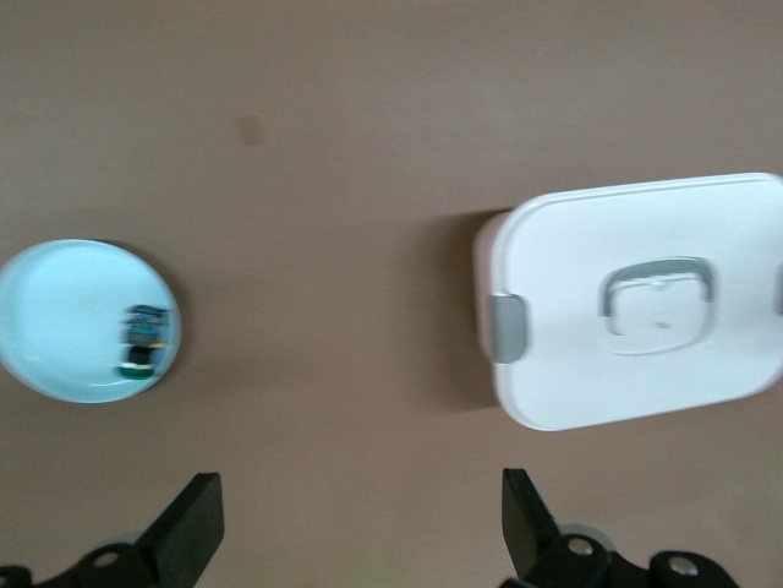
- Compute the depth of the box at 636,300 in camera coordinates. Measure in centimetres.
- 45.7 cm from the camera.
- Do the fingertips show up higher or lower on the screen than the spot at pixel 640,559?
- The fingertips are higher in the image.
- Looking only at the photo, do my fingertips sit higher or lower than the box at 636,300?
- In the photo, the fingertips appear lower than the box at 636,300.
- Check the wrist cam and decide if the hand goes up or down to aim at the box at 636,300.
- Shift up.
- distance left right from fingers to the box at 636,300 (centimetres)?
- 24.4 cm right, approximately.
